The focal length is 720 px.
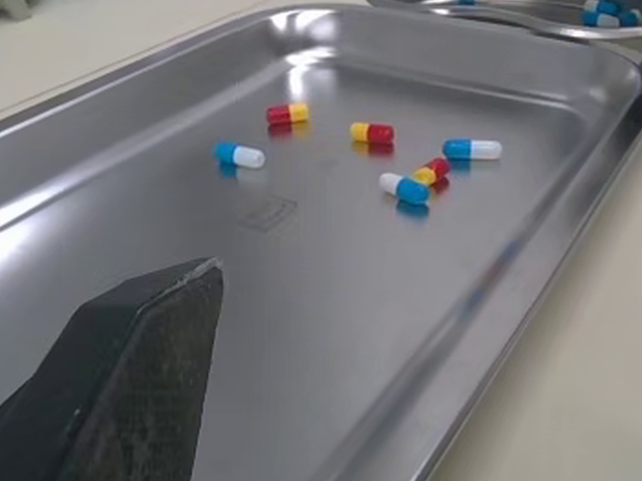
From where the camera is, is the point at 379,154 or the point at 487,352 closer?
the point at 487,352

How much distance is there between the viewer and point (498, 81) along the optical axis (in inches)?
12.61

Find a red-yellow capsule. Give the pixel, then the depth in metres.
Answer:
(289, 112), 0.312 metres

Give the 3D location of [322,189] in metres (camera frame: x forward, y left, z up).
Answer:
(0.266, -0.002, 0.019)

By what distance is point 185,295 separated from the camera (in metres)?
0.090

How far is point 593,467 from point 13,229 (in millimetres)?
204

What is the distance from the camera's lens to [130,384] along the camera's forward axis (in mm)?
72

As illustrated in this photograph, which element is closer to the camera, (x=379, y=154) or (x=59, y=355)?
(x=59, y=355)

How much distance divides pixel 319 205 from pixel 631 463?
0.456 feet

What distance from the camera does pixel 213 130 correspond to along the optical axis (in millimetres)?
317

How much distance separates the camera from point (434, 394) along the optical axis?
150mm

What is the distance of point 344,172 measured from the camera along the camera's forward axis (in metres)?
0.275

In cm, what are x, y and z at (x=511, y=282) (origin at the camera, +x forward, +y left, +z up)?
(17.7, -4.8, -1.1)

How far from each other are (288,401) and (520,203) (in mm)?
111

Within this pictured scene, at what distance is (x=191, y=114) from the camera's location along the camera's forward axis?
33.1 cm

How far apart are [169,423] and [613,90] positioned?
25.5 centimetres

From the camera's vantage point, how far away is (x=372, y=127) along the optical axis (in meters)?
0.292

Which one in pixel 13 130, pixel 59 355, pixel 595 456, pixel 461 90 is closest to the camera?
pixel 59 355
